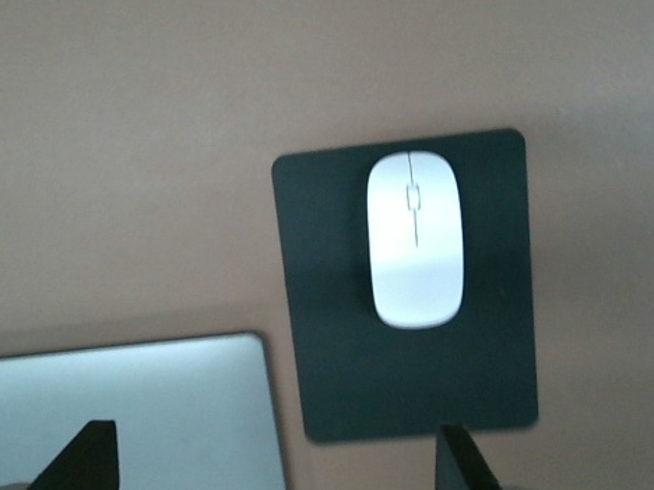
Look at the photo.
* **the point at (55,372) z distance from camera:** 14.8 inches
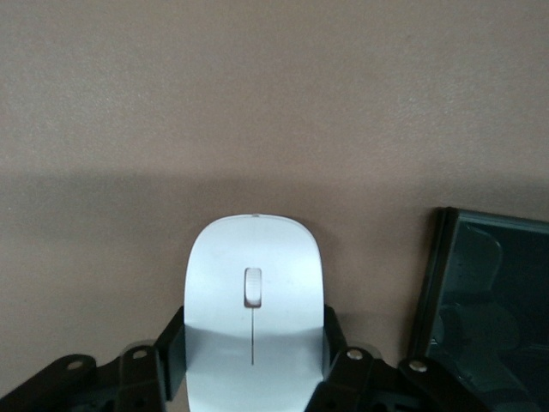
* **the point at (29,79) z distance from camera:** 5.5 inches
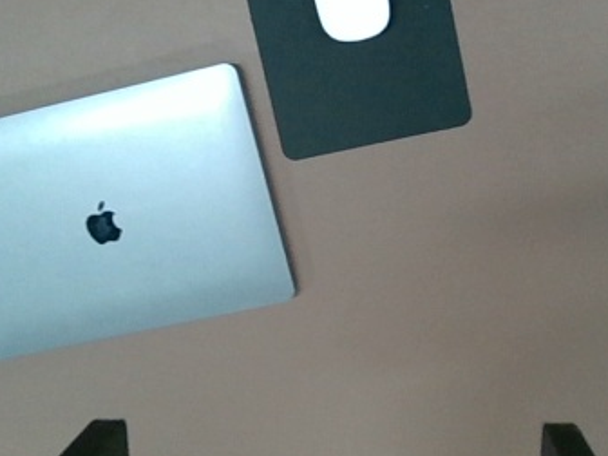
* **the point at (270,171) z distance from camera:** 24.1 inches
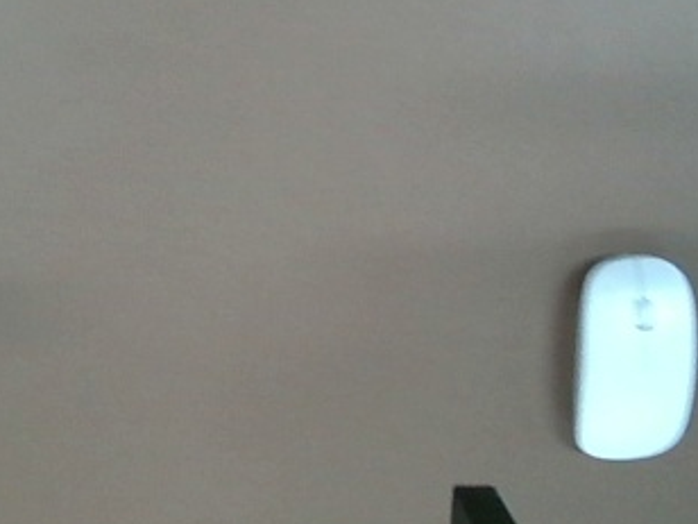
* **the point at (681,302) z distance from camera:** 18.6 inches
